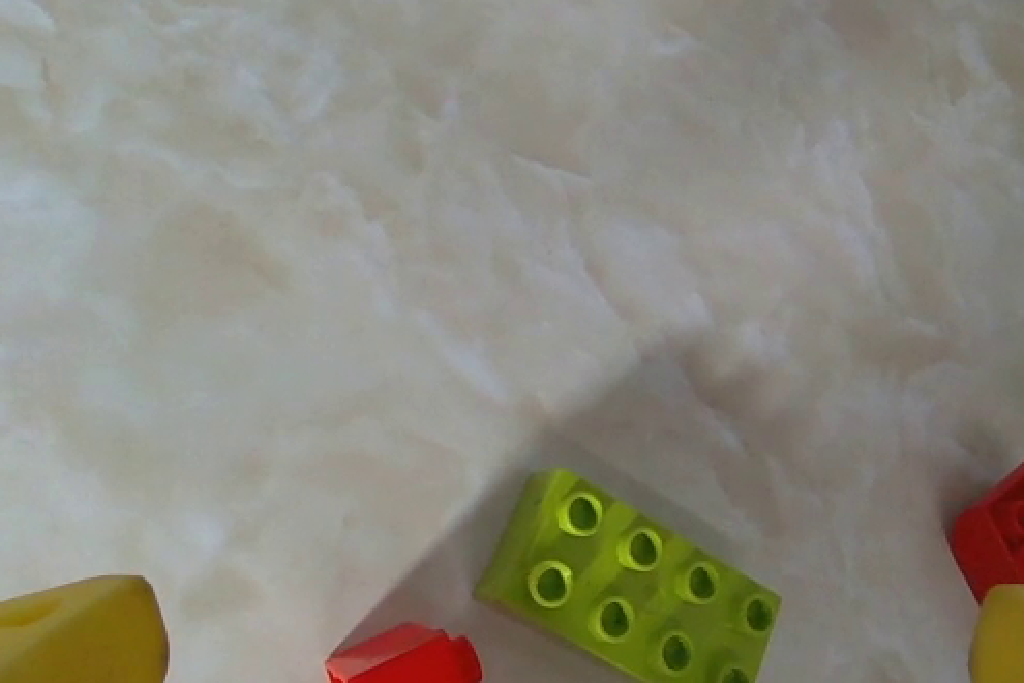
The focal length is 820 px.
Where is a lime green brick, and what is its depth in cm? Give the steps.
Position in the image: (586, 568)
Endpoints: (510, 527), (761, 657)
Apparent size = √((761 − 510)² + (657 − 527)²) = 283 px
True size ≈ 6.5 cm
Depth = focal length × true size / apparent size = 820 × 6.5 / 283 = 18.8 cm
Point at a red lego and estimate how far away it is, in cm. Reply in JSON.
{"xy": [1018, 537], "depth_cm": 22.3}
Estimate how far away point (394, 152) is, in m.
0.203
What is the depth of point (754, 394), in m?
0.226
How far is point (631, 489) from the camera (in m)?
0.204
